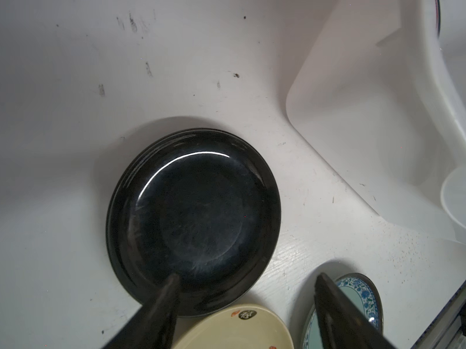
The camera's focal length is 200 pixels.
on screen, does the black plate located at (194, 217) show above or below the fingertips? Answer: above
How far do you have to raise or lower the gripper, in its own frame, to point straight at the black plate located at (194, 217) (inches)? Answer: 1.2 down
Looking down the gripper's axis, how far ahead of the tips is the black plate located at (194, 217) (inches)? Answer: 3.3
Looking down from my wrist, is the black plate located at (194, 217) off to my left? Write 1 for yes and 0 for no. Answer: 1
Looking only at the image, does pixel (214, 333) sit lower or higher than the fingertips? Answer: lower
